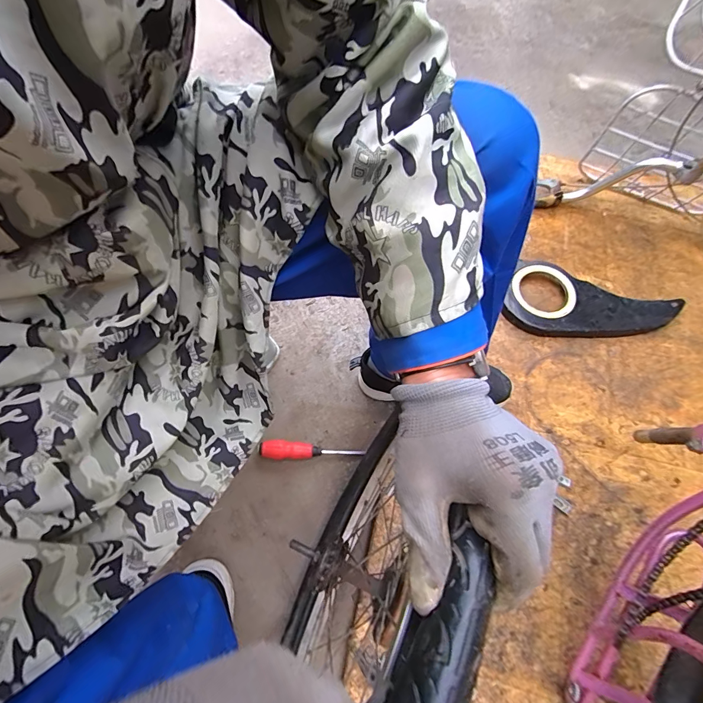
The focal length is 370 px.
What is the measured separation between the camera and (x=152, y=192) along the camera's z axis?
27.0 centimetres

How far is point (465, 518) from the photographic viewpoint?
225 millimetres

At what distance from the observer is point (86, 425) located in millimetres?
305

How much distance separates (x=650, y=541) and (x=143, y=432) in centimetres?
60.1

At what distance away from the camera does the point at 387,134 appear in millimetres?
238

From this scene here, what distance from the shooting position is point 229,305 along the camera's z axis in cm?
36.6

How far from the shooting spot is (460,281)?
0.780 ft

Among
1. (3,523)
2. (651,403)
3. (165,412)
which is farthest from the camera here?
(651,403)

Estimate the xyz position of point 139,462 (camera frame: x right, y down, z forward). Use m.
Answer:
(-0.190, 0.100, 0.333)

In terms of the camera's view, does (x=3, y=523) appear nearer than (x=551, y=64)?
Yes

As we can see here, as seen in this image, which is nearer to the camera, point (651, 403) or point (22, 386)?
point (22, 386)

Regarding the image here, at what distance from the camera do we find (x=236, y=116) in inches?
12.51

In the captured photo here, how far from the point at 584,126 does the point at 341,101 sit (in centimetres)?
117.7

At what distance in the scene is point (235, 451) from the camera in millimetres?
438

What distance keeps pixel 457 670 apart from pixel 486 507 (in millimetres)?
76

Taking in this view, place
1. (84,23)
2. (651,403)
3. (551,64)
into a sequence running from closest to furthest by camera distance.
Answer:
1. (84,23)
2. (651,403)
3. (551,64)

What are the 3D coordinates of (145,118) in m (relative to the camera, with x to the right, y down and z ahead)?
(-0.137, -0.155, 0.247)

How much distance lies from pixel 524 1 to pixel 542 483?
5.792 ft

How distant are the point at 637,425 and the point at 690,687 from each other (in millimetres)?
387

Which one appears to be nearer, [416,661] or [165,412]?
[416,661]

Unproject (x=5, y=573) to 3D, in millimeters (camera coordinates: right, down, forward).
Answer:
(-228, 146, 245)

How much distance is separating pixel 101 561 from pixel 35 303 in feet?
0.696

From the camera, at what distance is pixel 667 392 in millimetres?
721
